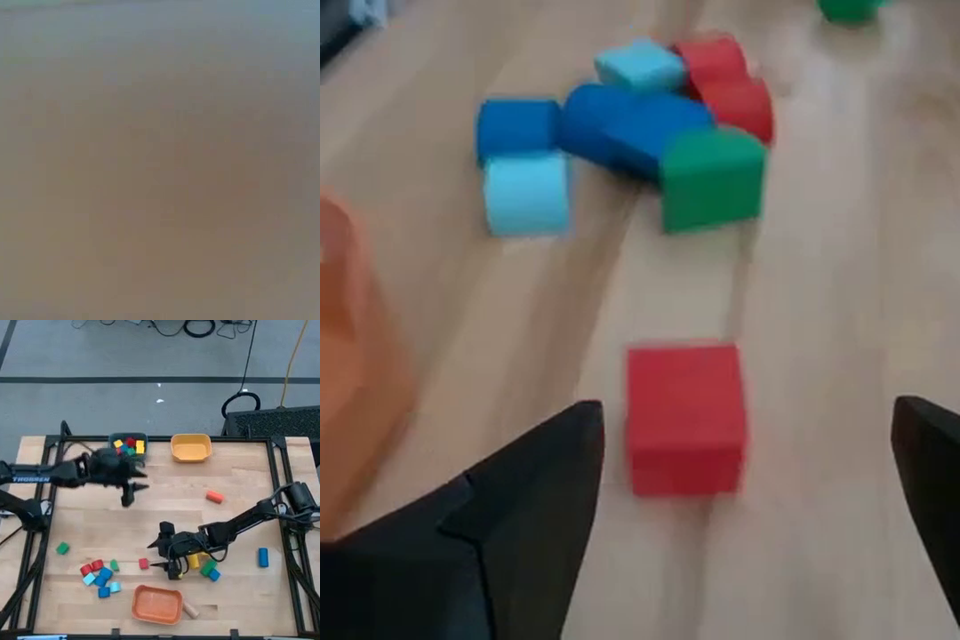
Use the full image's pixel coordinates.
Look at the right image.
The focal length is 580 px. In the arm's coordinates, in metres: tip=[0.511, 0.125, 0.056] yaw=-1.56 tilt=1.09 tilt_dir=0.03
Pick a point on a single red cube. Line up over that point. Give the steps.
Single red cube: pixel (685, 419)
Spot straight below the gripper: (745, 533)
Offset right in the image ≈ -0.014 m
Offset up in the image ≈ 0.015 m
Image right, in the arm's axes = (cos(yaw), sin(yaw)) = (cos(-1.56), sin(-1.56)) = (0.011, -1.000)
Image up, in the arm's axes = (-sin(yaw), cos(yaw)) = (1.000, 0.011)
Move = offset right × image right + offset up × image up = -0.014 × (0.011, -1.000) + 0.015 × (1.000, 0.011) = (0.015, 0.014) m
Target = tip + move = (0.511, 0.125) + (0.015, 0.014) = (0.526, 0.139) m
Distance to move = √(0.015² + 0.014²) = 0.021 m
Already lined up (within 0.02 m)? 0.021 ≥ 0.02, so no
